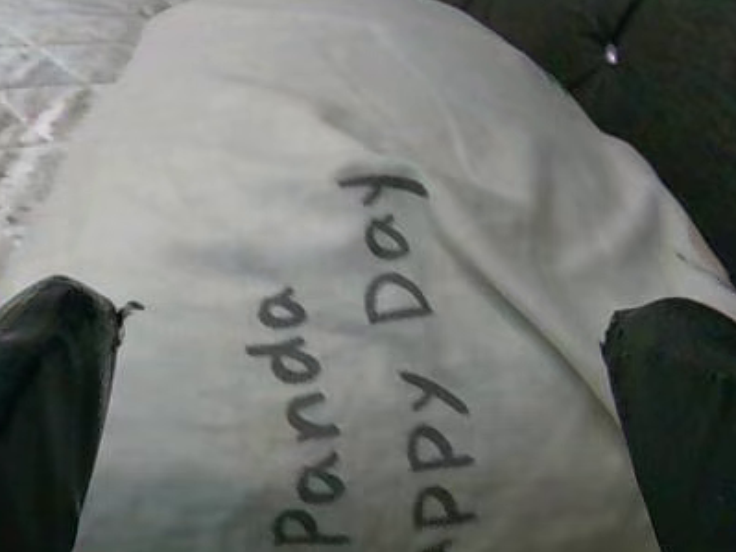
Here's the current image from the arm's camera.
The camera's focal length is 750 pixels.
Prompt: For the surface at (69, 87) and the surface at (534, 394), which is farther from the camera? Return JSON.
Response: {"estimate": "surface at (69, 87)"}

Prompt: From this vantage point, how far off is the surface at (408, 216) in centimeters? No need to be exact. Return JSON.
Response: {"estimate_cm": 27}

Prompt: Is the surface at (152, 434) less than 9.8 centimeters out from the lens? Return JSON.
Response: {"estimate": false}

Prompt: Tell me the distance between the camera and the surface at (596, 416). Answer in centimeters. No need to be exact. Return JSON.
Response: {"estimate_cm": 25}

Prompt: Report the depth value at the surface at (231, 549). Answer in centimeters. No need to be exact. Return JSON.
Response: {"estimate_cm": 23}

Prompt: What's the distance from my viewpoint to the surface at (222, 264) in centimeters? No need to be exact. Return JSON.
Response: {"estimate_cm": 26}

